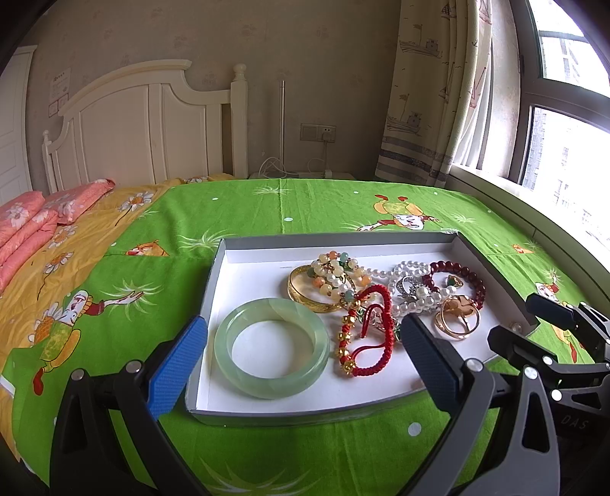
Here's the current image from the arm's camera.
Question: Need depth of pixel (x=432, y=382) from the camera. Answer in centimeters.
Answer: Approx. 7.1 centimeters.

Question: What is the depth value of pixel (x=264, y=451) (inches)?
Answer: Approx. 3.8 inches.

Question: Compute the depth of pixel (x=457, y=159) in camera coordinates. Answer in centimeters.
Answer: Approx. 63.6 centimeters.

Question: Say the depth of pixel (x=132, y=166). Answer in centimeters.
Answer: Approx. 96.0 centimeters.

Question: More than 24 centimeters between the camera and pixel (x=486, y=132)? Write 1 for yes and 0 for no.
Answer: 1

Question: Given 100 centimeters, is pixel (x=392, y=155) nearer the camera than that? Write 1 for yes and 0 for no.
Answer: 1

